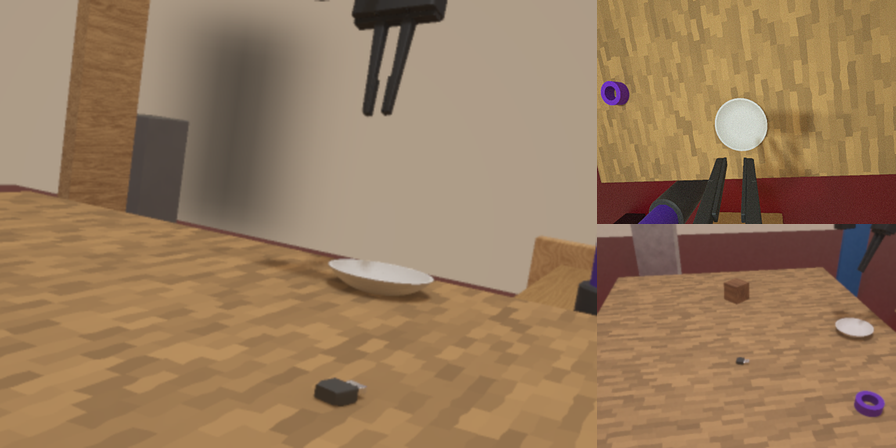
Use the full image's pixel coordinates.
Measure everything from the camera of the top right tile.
How far in front of the end effector tip, along its axis, is the roll of tape in m? Something like 0.217 meters.
In the photo, does the roll of tape appear to the left of the hand? Reply YES or NO. YES
